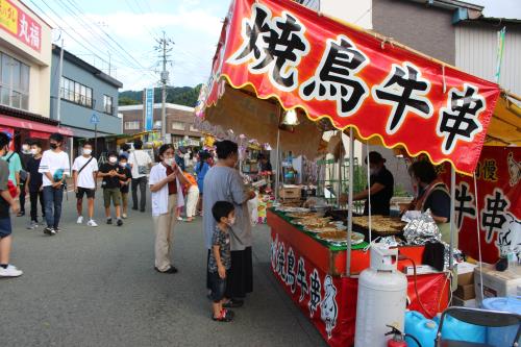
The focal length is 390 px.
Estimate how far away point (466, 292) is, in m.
4.324
